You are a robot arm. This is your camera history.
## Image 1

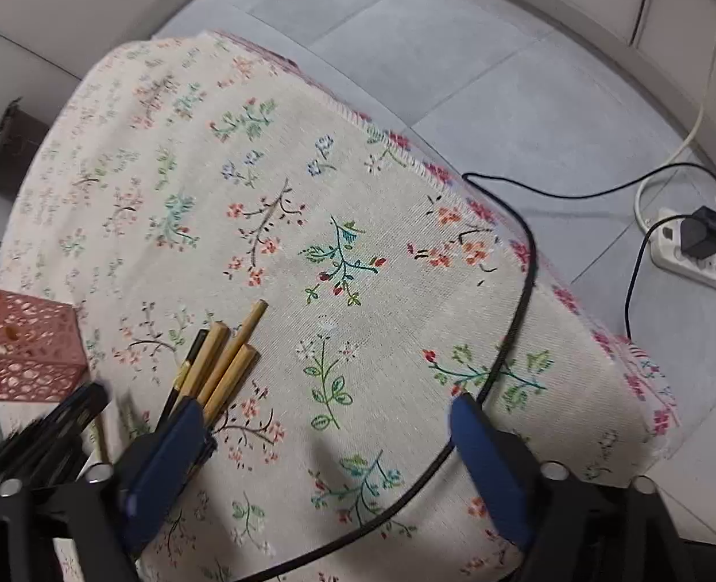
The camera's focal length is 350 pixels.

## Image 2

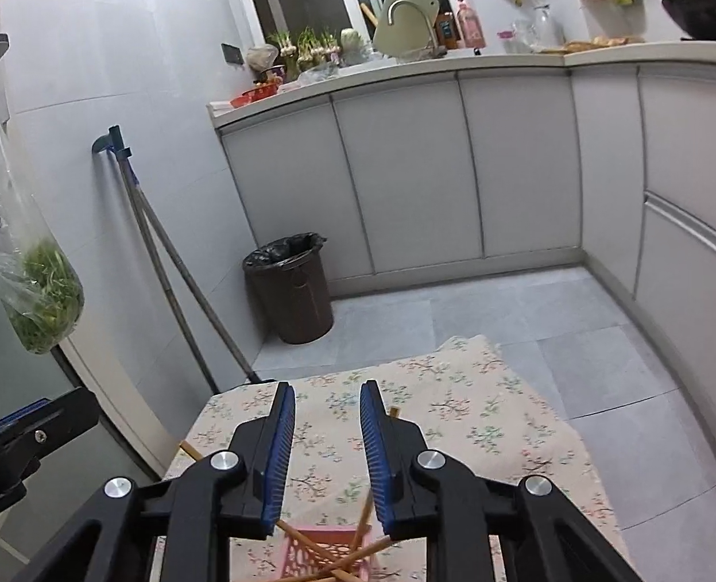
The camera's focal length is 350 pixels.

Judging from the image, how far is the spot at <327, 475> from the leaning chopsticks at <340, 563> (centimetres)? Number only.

16.7

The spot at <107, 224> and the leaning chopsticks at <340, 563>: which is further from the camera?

spot at <107, 224>

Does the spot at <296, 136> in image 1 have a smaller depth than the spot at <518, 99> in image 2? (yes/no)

Yes

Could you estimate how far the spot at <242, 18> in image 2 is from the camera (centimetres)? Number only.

134.6

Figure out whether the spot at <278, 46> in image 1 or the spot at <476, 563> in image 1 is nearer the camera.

spot at <476, 563> in image 1

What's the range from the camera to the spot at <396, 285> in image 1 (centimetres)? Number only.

15.8

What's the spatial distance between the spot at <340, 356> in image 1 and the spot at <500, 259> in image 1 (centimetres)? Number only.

8.4

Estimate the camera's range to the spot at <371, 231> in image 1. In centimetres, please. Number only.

16.5

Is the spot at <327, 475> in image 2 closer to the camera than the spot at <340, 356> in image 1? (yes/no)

No

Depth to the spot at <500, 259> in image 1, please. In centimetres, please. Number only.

14.5

